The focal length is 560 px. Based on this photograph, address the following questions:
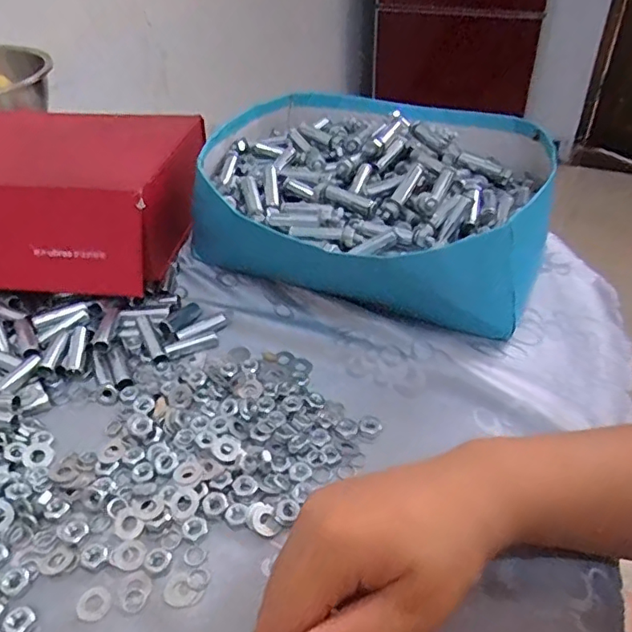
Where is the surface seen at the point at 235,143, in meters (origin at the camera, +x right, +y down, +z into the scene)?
(-0.074, -0.158, 0.514)

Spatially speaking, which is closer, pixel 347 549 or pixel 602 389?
pixel 347 549

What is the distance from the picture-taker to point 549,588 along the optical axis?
0.28m

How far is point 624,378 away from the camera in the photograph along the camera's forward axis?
392 mm

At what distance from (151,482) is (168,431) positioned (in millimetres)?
35

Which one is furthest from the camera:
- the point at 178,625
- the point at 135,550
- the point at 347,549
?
the point at 135,550

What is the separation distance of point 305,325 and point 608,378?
0.719ft

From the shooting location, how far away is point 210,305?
452 millimetres

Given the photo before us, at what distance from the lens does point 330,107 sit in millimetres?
580

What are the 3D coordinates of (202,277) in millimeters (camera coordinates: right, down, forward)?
(-99, -34, 485)

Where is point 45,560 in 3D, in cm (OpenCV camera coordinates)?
(-14.0, 12.7, 29.0)

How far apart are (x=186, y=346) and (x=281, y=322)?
7.5cm

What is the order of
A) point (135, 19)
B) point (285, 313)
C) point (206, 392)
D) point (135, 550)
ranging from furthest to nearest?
point (135, 19), point (285, 313), point (206, 392), point (135, 550)

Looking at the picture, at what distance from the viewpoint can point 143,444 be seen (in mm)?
340

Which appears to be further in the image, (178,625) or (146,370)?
(146,370)

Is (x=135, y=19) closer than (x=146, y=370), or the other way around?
(x=146, y=370)

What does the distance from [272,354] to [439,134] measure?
0.27 metres

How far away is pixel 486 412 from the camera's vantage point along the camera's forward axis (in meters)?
0.36

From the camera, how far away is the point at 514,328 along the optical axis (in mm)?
415

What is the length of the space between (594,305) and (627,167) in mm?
2222

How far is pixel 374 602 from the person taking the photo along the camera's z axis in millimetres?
200

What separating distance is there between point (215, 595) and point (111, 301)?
9.48 inches

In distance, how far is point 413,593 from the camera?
0.20 meters
